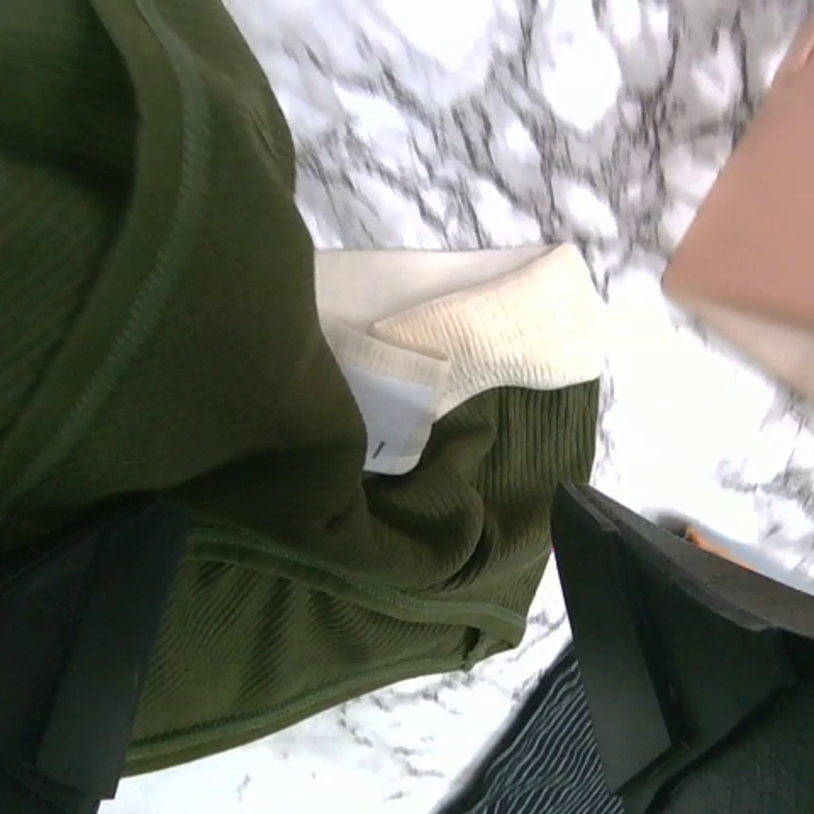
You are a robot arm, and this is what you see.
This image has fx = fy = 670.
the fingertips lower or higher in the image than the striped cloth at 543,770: Higher.
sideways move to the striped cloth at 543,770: Right by 6.5 centimeters.
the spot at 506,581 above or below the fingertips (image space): Below.
